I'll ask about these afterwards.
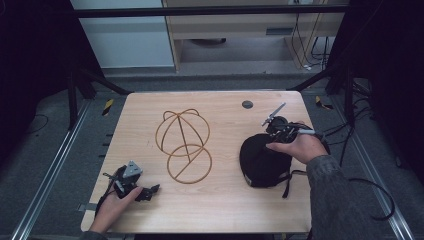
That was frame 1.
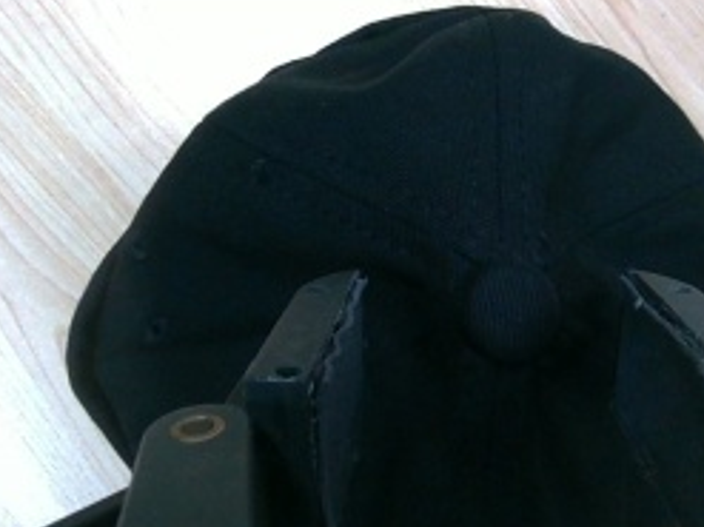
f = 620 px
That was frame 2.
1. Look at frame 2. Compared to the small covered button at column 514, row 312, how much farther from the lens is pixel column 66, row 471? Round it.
around 4 inches
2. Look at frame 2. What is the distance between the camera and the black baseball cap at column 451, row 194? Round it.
around 5 inches
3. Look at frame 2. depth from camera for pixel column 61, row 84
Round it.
around 9 inches
